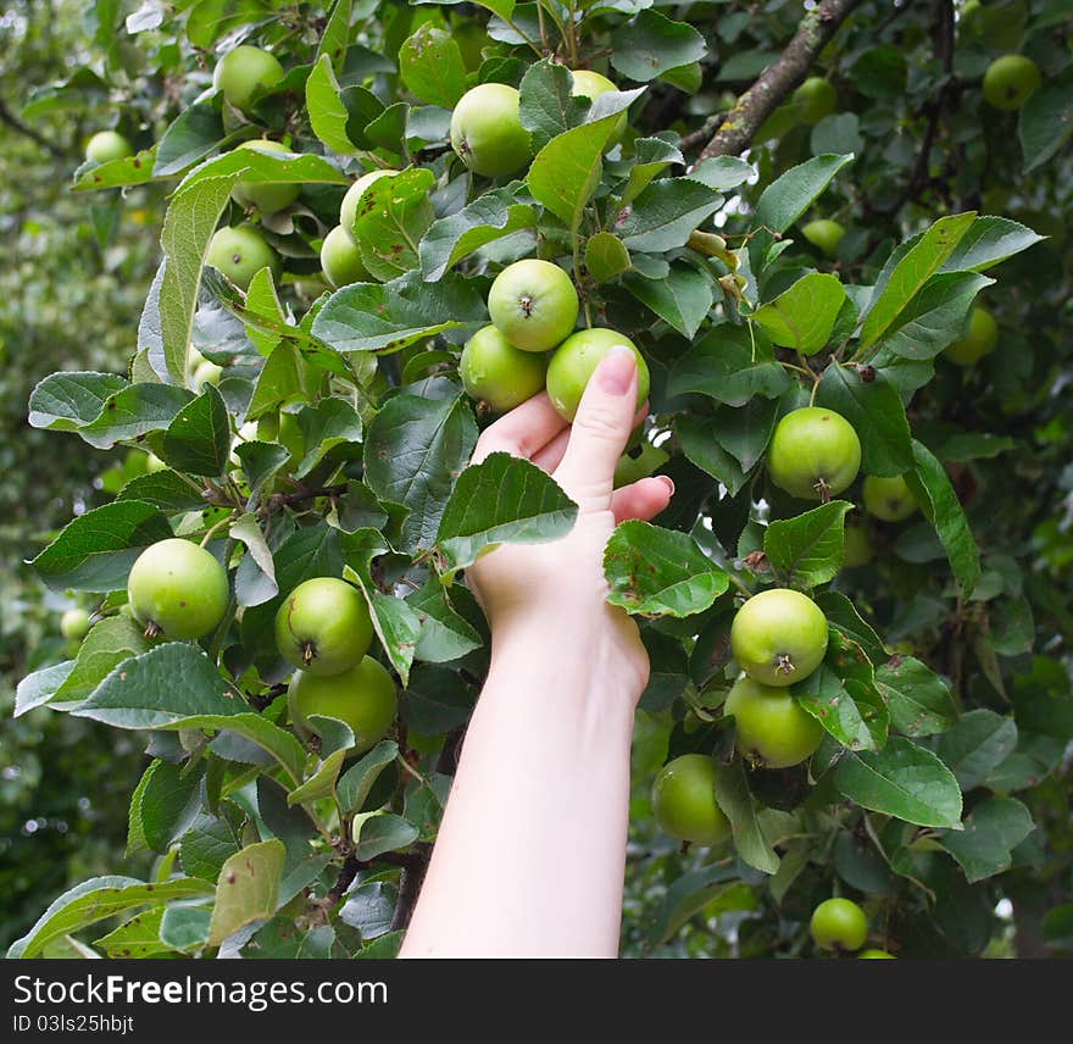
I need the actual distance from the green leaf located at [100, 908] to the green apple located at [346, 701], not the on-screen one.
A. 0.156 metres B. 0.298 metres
A. 0.156 metres

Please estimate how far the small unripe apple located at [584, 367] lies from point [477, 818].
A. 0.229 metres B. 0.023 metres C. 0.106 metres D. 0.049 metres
A. 0.229 metres

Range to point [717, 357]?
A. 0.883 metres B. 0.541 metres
A. 0.883 metres

